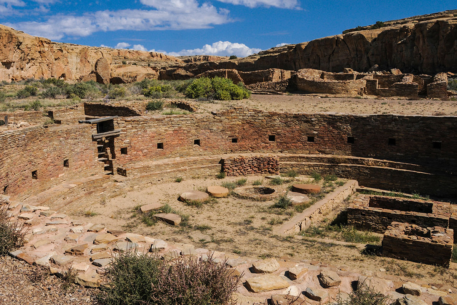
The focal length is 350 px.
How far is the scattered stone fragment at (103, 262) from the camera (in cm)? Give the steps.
Opposite edges: (92, 263), (112, 261)
True size ≈ 33.4 cm
Size in pixels = √((112 - 92)² + (263 - 261)²) = 20 px
Depth = focal length × true size / size in pixels = 350 × 33.4 / 20 = 584.5 cm
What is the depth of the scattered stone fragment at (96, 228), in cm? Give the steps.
Opposite edges: (87, 230), (105, 226)
True size ≈ 38.3 cm
Size in pixels = √((105 - 87)² + (230 - 226)²) = 18 px
Depth = focal length × true size / size in pixels = 350 × 38.3 / 18 = 744.7 cm
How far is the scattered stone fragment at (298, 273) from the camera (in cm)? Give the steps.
Opposite edges: (288, 275), (308, 269)
True size ≈ 34.4 cm
Size in pixels = √((308 - 288)² + (275 - 269)²) = 21 px
Depth = focal length × true size / size in pixels = 350 × 34.4 / 21 = 573.3 cm
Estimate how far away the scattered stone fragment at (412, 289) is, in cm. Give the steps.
Opposite edges: (402, 286), (421, 290)
True size ≈ 29.4 cm
Size in pixels = √((421 - 402)² + (290 - 286)²) = 19 px
Depth = focal length × true size / size in pixels = 350 × 29.4 / 19 = 541.6 cm
